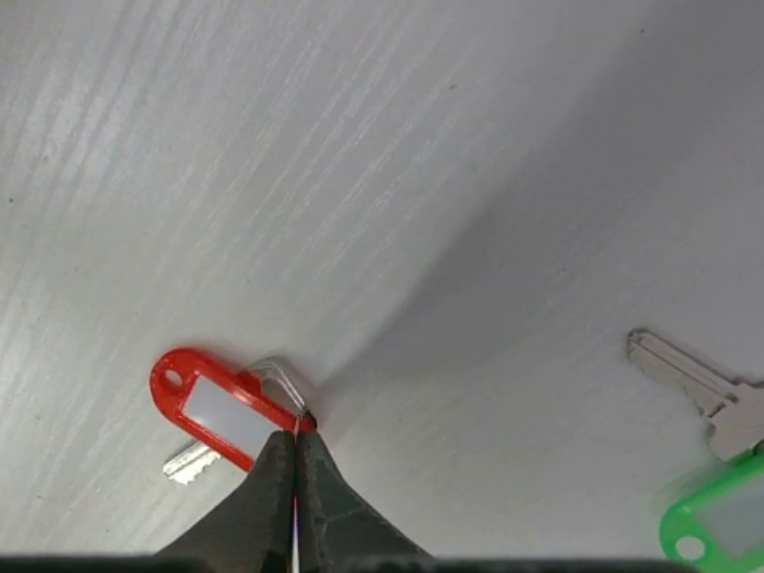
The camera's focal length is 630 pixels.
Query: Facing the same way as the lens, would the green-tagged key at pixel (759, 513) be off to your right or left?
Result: right
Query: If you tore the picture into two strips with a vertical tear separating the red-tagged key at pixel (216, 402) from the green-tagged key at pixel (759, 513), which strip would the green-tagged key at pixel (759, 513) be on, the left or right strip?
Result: right
